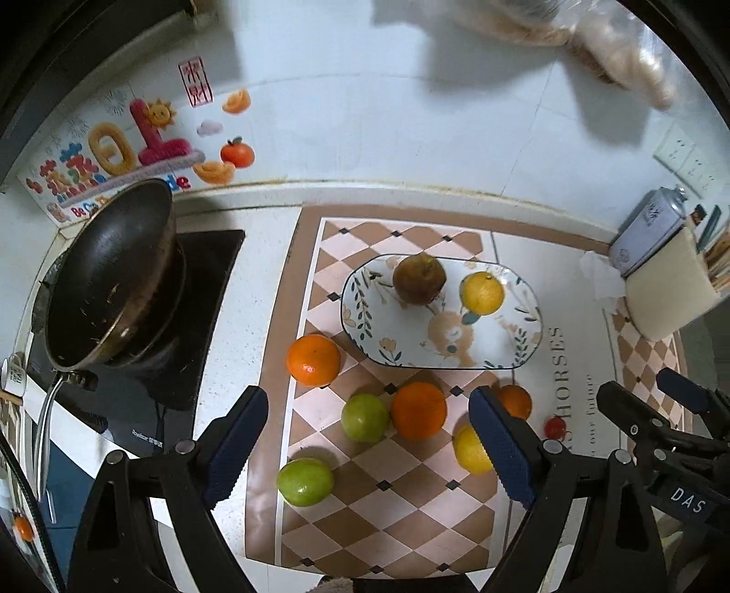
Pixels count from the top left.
1. Which way, right or left, should the view swing so the shot moves off the brown fruit at pixel (419, 277) and onto the green fruit at pixel (305, 480)?
1. left
2. right
1
2. If this picture were rotated 180 degrees, would the green fruit at pixel (305, 480) end up to the left or right of the brown fruit at pixel (419, 277)?
1. right
2. left
1
3. Using top-left origin pixel coordinates, which of the green fruit at pixel (305, 480) or the brown fruit at pixel (419, 277) has the maximum vertical coordinate?
1. the brown fruit
2. the green fruit
2
